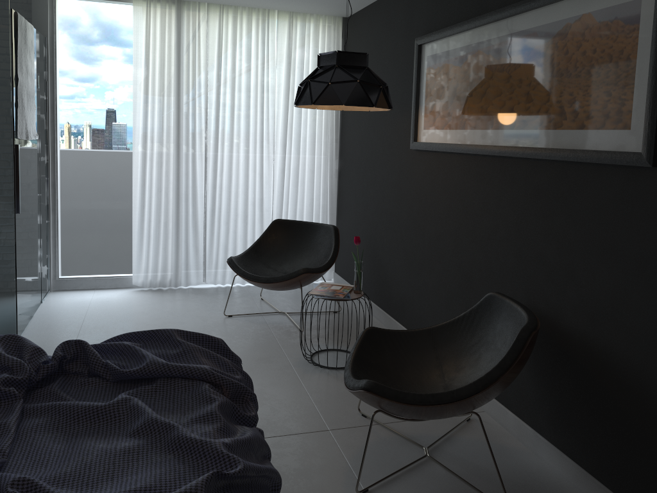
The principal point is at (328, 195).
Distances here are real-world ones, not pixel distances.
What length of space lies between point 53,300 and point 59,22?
2.27 meters

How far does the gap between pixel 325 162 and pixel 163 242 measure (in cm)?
163

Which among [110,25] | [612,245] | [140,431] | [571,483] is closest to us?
[140,431]

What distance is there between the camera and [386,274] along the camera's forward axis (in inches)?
167

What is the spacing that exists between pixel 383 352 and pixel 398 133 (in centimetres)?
180

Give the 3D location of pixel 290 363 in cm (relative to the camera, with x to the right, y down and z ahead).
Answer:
(-24, 103, 350)

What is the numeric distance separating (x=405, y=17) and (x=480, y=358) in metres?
2.42

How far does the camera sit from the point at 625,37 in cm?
209

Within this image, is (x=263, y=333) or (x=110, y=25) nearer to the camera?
(x=263, y=333)

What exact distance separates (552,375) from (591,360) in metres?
0.27

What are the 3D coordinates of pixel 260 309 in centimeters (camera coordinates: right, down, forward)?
(-54, 91, 455)

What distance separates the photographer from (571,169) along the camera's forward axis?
237 cm

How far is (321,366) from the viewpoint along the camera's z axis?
11.3 ft

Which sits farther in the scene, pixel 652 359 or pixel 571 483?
pixel 571 483

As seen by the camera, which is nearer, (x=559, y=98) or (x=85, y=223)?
(x=559, y=98)

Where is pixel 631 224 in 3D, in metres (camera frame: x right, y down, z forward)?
(1.11, 0.10, 2.07)

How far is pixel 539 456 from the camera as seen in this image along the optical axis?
8.33 feet

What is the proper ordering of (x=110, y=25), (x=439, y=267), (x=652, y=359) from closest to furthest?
(x=652, y=359)
(x=439, y=267)
(x=110, y=25)

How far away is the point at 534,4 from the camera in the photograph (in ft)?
8.34

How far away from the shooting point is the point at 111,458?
149cm

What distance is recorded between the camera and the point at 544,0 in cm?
248

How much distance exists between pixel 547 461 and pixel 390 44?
291cm

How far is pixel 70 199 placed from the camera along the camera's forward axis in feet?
15.9
